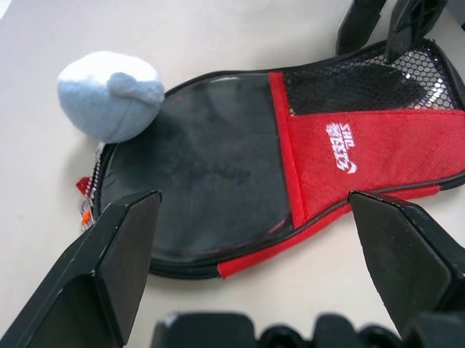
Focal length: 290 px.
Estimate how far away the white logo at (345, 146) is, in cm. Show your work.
Actual span ≈ 1.4 cm
Edges: (333, 150), (353, 144)
Span in pixels = √((353 - 333)² + (150 - 144)²) = 21 px
Distance from the camera = focal length · actual span / span in pixels = 290 · 1.4 / 21 = 19.3 cm
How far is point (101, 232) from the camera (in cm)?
6.8
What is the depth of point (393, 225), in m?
0.077
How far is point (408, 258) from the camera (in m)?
0.070
